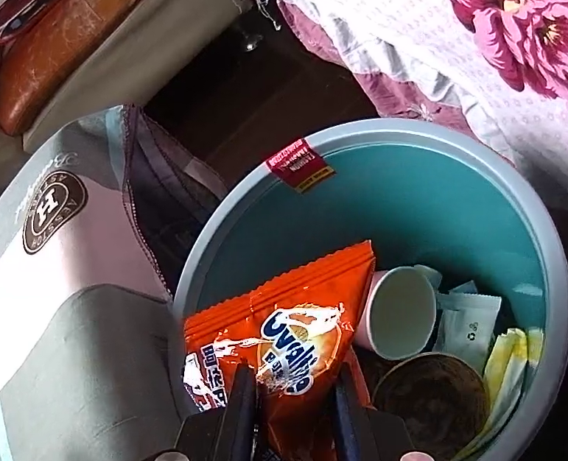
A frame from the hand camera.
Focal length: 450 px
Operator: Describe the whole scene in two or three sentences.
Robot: A gripper holds a shiny packet over a round bin that already has a paper cup and some wrappers in it. Fabric with a flower print hangs at the top right, and a grey and pale cover with a round logo is on the left. Something brown and shiny, like leather, is in the top left corner.
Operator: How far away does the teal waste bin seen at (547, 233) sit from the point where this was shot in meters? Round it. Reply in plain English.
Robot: Depth: 0.19 metres.
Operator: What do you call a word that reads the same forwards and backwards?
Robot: A palindrome
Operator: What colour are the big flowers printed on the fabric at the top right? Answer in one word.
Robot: Pink
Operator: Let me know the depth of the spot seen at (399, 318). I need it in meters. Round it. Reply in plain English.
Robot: Its depth is about 0.33 metres.
